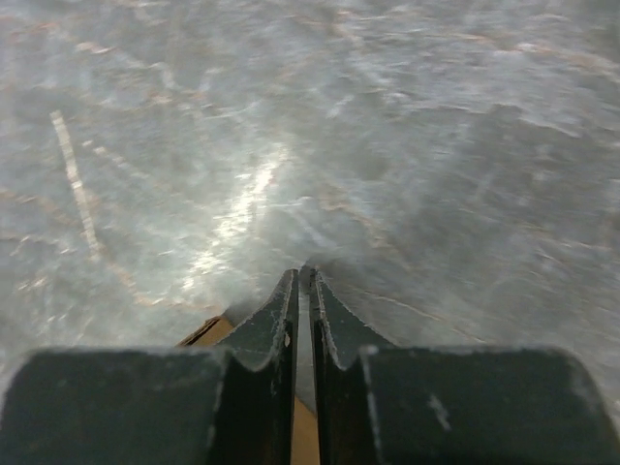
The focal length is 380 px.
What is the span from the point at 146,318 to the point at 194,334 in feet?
0.120

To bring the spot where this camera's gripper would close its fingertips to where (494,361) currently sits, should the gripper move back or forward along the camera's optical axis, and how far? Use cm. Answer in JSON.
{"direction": "back", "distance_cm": 11.6}

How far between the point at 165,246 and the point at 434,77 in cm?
13.0

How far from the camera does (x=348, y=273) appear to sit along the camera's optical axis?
0.508ft

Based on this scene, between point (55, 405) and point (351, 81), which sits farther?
point (351, 81)

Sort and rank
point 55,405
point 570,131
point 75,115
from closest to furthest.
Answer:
point 55,405 → point 570,131 → point 75,115

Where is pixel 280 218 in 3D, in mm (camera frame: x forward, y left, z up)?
(157, 11, 6)

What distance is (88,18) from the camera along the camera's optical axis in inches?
6.30

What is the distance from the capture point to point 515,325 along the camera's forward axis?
146mm

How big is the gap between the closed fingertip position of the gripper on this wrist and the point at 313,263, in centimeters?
1.0

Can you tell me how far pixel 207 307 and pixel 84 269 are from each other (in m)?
0.063

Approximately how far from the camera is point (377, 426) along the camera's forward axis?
30mm

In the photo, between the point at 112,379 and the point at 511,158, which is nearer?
the point at 112,379

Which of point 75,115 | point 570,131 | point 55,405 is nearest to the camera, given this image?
point 55,405

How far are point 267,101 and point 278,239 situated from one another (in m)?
0.056

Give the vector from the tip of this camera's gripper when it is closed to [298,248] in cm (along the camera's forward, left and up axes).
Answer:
(0.8, 0.2, 1.2)

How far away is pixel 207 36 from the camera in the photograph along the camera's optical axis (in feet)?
0.499

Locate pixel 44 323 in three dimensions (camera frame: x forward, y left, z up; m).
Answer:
(0.185, 0.130, -0.044)

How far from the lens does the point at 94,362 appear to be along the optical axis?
0.033 meters

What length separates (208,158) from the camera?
159 millimetres

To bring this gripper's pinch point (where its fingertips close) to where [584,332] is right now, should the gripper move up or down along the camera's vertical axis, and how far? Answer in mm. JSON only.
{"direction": "down", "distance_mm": 20}

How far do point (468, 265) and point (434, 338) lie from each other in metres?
0.032

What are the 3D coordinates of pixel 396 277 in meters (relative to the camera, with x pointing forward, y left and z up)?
(0.151, -0.035, -0.018)

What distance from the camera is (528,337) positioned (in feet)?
0.478

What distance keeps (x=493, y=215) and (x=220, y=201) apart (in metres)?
0.109

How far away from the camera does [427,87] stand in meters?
0.140

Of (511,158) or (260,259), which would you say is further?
(260,259)
